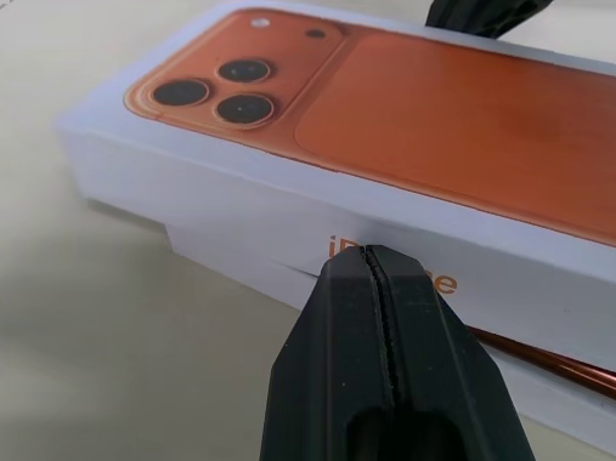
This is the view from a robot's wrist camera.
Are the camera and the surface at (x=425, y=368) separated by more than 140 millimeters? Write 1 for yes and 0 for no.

0

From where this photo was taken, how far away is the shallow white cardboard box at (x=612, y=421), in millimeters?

105 millimeters.

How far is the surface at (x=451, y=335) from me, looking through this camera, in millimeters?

65 millimeters.

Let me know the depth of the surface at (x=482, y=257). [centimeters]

8.8 centimeters.

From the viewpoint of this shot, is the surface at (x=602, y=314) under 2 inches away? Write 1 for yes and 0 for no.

0

